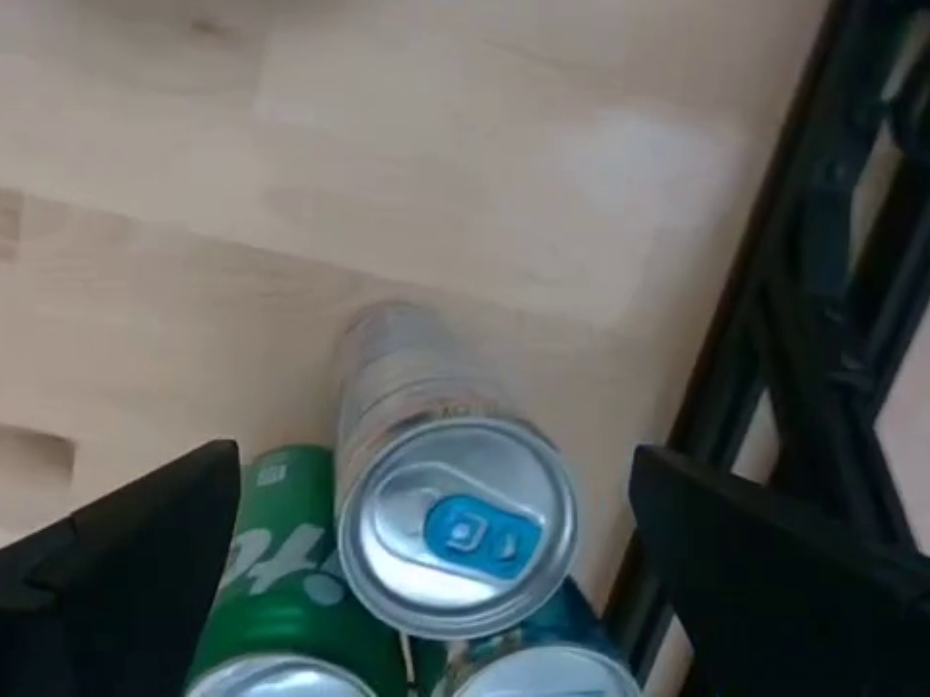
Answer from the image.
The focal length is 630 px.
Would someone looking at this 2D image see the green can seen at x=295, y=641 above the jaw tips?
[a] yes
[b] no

b

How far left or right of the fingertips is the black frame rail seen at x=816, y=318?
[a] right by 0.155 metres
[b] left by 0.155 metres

a

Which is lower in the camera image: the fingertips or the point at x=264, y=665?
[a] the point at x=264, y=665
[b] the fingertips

a

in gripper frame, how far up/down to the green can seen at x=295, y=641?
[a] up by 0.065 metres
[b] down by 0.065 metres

b

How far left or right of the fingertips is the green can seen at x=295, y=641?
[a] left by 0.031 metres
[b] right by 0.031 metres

a

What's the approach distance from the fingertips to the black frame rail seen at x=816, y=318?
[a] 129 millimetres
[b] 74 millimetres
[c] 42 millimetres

a

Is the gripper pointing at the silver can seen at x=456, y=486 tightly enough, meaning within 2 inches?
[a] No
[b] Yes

b

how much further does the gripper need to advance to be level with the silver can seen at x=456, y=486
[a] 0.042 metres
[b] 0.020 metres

b

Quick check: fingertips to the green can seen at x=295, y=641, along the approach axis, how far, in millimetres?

23 millimetres.

